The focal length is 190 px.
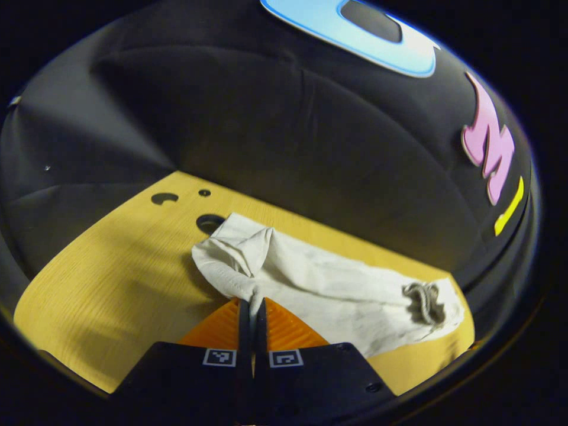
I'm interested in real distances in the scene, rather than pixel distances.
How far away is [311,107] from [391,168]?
0.174 meters

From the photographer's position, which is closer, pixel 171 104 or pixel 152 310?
pixel 152 310

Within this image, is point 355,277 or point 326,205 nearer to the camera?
point 355,277

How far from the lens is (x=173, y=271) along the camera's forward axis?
6.86 inches

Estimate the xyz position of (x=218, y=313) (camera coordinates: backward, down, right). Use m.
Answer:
(-0.098, 0.072, -0.039)

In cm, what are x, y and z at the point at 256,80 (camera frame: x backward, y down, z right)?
(-19.3, -20.3, -2.8)

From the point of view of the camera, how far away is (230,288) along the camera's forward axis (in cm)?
12.8

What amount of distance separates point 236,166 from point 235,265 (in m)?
0.213

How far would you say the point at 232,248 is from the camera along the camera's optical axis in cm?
16.2

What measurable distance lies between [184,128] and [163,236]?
0.654 ft

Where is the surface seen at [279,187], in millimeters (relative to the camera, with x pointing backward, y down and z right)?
(-338, -53, -7)

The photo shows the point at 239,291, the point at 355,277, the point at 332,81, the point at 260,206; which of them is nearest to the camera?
the point at 239,291

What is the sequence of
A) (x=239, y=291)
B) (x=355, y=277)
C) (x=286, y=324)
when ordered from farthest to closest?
(x=355, y=277)
(x=239, y=291)
(x=286, y=324)

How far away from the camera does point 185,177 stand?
1.062 ft

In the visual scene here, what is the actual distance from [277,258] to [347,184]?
20.4 cm

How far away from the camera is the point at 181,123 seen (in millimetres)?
243

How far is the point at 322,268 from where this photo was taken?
0.785 ft

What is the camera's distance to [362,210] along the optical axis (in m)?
0.359

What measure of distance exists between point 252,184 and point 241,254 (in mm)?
203

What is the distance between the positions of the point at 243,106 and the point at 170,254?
24.8 centimetres

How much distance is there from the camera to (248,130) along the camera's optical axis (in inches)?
10.14

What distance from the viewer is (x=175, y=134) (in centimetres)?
25.5

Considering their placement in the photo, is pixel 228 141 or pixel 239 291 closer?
pixel 239 291
